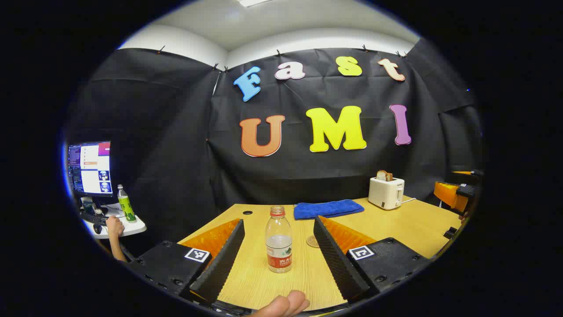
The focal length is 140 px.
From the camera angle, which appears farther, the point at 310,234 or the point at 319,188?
the point at 319,188

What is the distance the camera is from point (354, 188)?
721 millimetres

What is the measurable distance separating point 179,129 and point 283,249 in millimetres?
857

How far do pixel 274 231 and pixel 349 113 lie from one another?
78.8 cm

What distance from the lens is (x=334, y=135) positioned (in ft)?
2.40

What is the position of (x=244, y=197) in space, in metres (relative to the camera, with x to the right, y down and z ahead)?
(-0.230, 0.259, 0.848)

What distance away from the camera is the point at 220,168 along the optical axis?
86.8 centimetres

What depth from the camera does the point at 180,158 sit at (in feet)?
2.18

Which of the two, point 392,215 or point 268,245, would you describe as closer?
point 268,245

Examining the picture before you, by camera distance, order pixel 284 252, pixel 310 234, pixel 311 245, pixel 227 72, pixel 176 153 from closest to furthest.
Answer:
pixel 284 252 → pixel 311 245 → pixel 310 234 → pixel 176 153 → pixel 227 72

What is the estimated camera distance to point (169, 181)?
59.5cm

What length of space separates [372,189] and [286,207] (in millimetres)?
480

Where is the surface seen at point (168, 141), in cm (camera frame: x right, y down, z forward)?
(-63.8, -12.8, 60.3)

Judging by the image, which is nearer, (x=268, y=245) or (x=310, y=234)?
(x=268, y=245)

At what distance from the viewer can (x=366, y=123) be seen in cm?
69.5

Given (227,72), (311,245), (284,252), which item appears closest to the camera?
(284,252)

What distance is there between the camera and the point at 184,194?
0.66 m

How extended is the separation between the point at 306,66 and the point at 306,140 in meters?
0.67

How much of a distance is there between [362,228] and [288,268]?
1.086 feet

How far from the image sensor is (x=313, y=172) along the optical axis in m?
0.74

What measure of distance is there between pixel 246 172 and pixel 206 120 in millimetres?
509

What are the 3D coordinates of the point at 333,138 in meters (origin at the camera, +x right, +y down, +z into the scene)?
(0.291, -0.147, 0.730)

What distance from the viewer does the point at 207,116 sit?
85.6 cm
